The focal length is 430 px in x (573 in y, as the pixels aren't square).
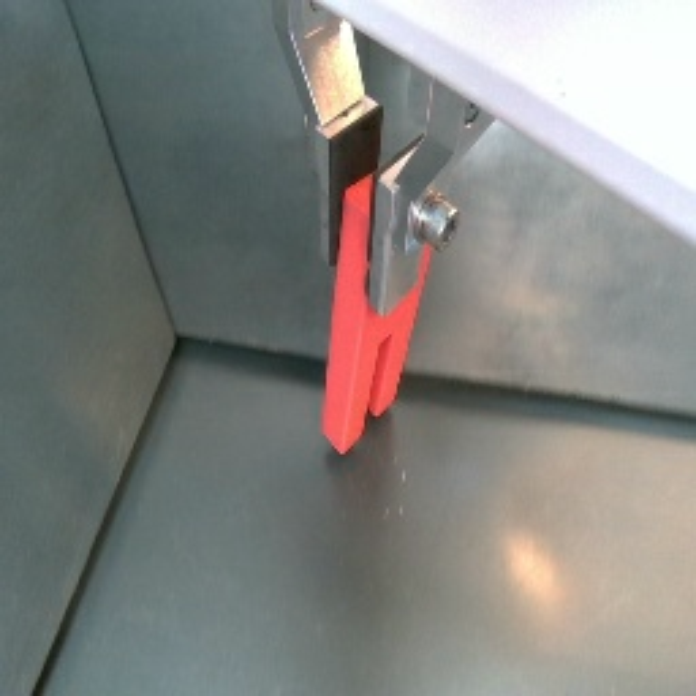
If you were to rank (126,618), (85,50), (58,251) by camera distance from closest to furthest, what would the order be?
(126,618) < (58,251) < (85,50)

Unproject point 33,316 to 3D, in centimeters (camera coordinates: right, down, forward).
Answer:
(-13.6, -1.1, 18.8)

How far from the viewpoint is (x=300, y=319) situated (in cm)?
23.1

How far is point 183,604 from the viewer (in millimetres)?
179

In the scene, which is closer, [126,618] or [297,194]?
[126,618]

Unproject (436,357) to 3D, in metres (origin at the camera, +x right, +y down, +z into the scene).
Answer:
(0.051, 0.003, 0.224)

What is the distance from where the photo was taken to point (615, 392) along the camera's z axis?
214 mm

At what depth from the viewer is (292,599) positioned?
180 millimetres

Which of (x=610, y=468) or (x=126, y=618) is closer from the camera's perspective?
(x=126, y=618)

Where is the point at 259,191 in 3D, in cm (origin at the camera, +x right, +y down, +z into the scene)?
(-4.3, -6.5, 23.1)

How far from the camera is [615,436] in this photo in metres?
0.22

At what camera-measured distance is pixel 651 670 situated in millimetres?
166

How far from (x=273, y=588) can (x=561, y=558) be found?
12.7 cm

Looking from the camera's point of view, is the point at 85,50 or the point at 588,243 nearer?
the point at 588,243

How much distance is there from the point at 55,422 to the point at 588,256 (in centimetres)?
25.8

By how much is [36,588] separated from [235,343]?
119 mm

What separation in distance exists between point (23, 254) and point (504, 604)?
0.791ft

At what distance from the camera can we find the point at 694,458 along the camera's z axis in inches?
8.29

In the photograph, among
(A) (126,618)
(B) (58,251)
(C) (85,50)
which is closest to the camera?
(A) (126,618)

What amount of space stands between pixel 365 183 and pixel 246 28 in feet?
0.44

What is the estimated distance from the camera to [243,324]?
0.773 feet

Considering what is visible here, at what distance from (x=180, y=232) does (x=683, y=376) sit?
0.881 feet

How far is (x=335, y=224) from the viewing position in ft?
0.48
